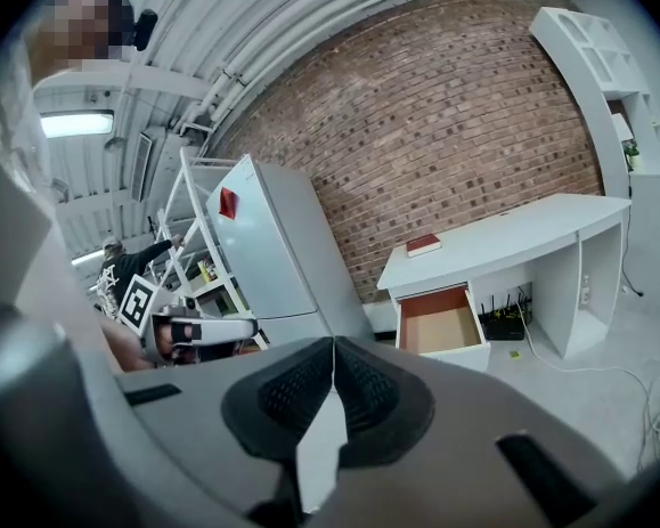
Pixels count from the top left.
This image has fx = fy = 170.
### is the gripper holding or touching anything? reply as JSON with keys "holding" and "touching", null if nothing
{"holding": null, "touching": null}

### camera to the drawer at x=439, y=324 longer than camera to the surface at x=234, y=138?
no

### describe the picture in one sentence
A gripper's view of a room with a brick wall, a white desk with an open drawer, a tall fridge-like cabinet, and a person near a white metal frame on the left.

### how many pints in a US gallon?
8 pints

### What's the camera depth reading for the surface at x=309, y=115?
109.0 cm

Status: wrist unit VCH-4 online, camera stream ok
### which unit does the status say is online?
VCH-4

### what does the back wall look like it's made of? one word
Brick

